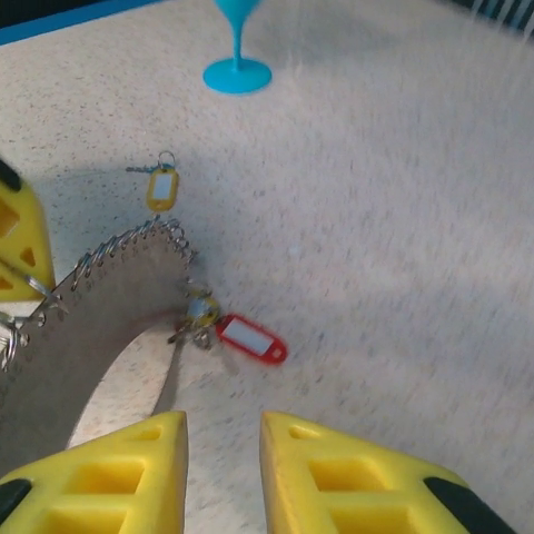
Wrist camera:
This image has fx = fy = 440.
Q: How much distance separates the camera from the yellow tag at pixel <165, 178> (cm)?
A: 37
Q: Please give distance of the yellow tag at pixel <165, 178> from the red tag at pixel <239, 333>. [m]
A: 0.16
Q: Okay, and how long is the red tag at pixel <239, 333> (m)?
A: 0.05
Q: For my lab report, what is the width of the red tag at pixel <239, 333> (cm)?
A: 2
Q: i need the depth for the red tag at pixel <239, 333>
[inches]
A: 11
